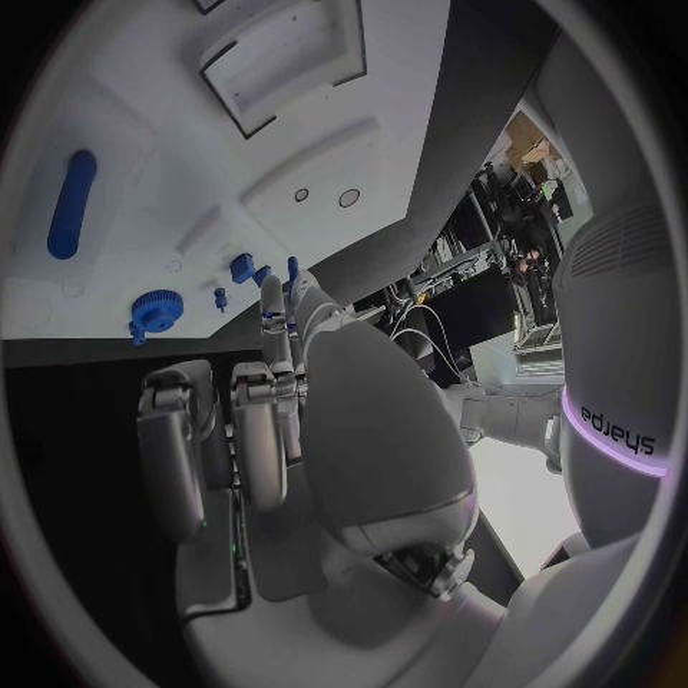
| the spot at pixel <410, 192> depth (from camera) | 20.4 cm |
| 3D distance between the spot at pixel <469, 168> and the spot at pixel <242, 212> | 28.5 cm |
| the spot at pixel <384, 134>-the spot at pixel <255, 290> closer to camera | the spot at pixel <384, 134> |
